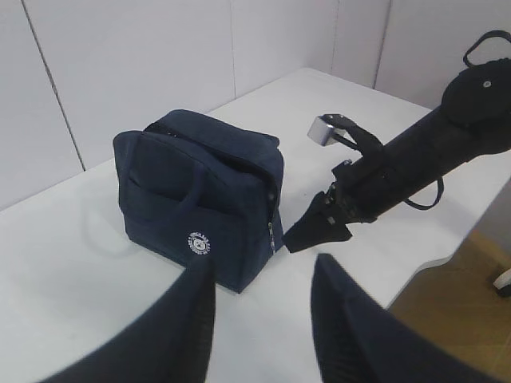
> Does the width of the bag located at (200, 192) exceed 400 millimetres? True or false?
False.
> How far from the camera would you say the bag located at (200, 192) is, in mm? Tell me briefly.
Approximately 450 millimetres.
